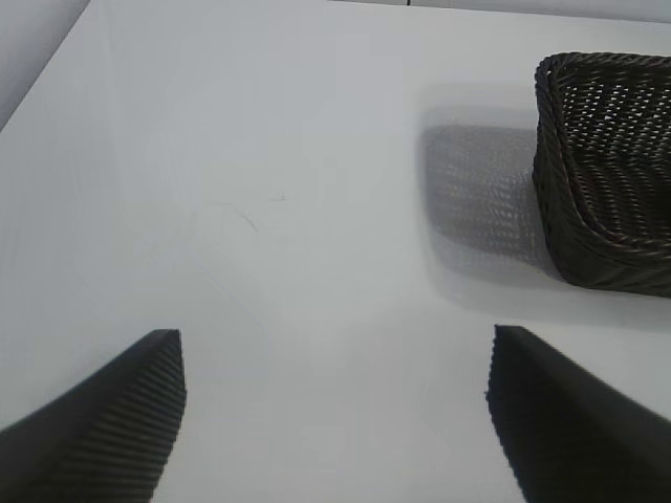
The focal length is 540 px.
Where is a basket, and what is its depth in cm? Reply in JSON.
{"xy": [602, 161], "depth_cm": 49.6}
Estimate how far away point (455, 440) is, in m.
0.344
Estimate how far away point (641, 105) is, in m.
0.458
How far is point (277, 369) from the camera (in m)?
0.367
